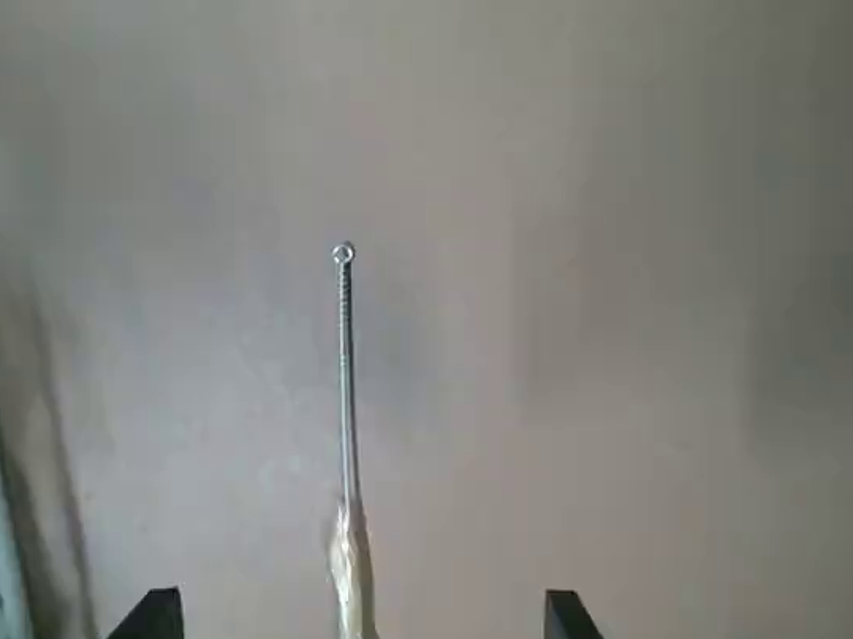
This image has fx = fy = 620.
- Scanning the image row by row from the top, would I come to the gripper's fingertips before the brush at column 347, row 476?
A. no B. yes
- A. no
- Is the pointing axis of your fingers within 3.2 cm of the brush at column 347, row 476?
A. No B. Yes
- B. Yes
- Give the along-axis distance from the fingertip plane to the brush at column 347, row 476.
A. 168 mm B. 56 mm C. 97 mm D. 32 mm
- C. 97 mm
